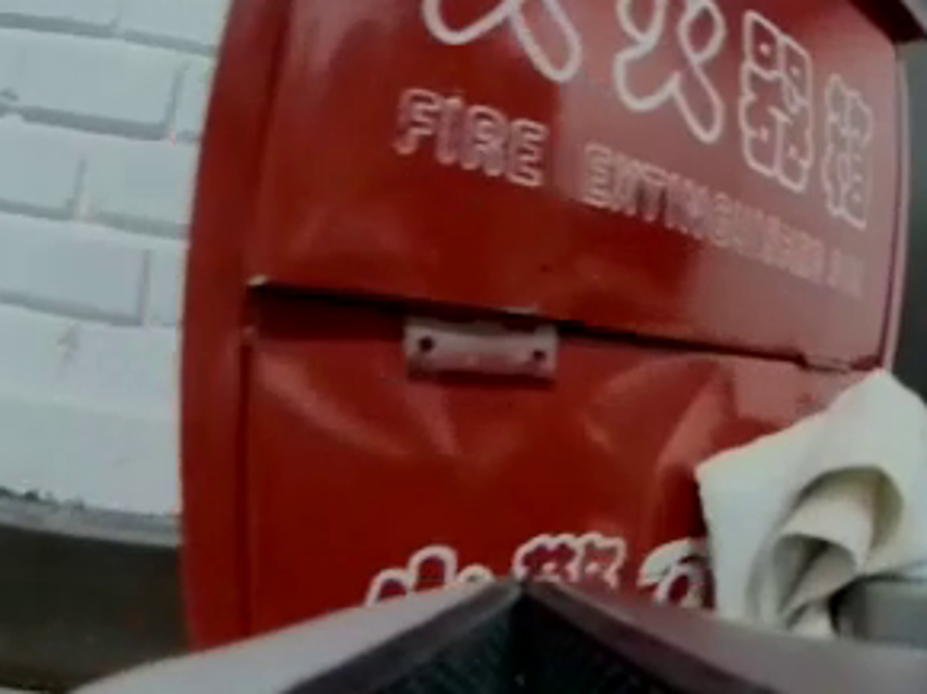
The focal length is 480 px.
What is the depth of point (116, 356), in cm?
28.3
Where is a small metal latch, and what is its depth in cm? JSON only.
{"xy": [474, 353], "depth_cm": 13.3}
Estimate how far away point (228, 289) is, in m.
0.107
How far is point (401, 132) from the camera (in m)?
0.114
